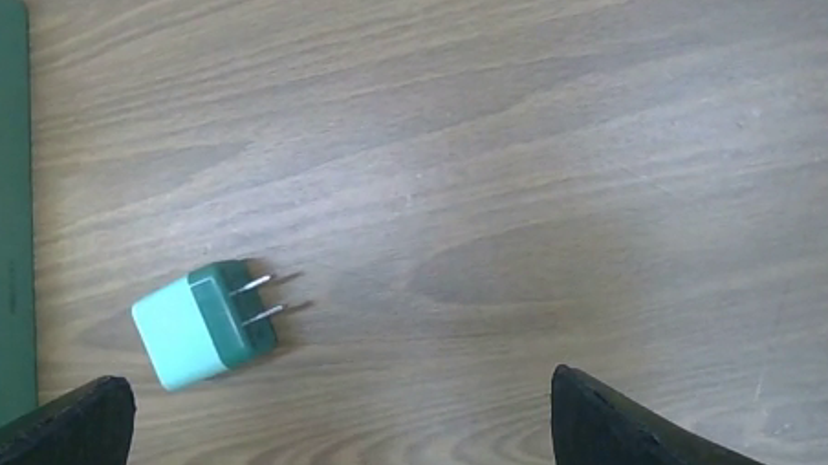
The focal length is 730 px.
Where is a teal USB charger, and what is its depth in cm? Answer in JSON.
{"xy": [204, 324], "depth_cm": 28.1}
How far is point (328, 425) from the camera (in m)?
0.30
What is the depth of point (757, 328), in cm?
24.9
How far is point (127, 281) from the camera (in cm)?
32.0
